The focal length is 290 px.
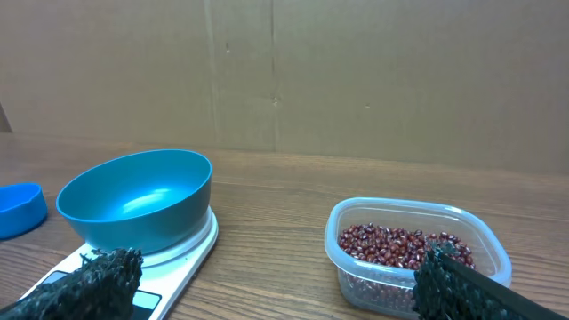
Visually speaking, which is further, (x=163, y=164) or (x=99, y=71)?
(x=99, y=71)

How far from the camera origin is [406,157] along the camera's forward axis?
1.955 ft

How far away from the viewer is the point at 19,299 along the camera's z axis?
311mm

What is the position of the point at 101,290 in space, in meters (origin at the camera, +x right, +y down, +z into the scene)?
(-0.048, 0.035, 0.076)

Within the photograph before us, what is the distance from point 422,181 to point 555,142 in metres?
0.25

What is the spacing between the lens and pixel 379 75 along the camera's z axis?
547 mm

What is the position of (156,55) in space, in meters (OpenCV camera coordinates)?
(-0.280, -0.231, 0.642)

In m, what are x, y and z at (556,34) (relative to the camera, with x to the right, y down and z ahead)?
(0.436, -0.198, 0.457)

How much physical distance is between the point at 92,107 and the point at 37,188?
37.0 cm

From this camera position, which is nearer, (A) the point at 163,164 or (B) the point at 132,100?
(A) the point at 163,164

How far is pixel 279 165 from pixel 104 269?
52.6cm

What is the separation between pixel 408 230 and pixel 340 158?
303mm

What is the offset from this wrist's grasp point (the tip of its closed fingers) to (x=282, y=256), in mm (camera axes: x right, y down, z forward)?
(0, 87, 267)

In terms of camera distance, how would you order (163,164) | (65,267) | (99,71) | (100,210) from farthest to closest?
(99,71), (163,164), (100,210), (65,267)

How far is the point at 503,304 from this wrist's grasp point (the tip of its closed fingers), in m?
0.06

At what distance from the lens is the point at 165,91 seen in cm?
67.3

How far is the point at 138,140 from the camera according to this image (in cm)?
74.9

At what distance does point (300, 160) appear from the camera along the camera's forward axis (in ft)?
2.04

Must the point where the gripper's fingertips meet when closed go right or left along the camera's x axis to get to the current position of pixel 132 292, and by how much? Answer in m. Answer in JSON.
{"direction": "left", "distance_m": 0.048}

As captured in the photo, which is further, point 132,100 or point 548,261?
point 132,100

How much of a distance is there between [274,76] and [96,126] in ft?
1.69

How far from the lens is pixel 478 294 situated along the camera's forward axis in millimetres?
69

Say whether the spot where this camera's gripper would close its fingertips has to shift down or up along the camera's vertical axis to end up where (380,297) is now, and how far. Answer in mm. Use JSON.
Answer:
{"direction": "down", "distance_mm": 92}

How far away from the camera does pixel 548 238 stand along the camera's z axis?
378 mm

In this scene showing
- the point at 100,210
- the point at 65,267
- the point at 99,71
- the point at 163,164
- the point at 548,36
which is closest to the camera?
the point at 65,267

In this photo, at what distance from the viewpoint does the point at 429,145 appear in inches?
22.61

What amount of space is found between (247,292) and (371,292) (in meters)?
0.13
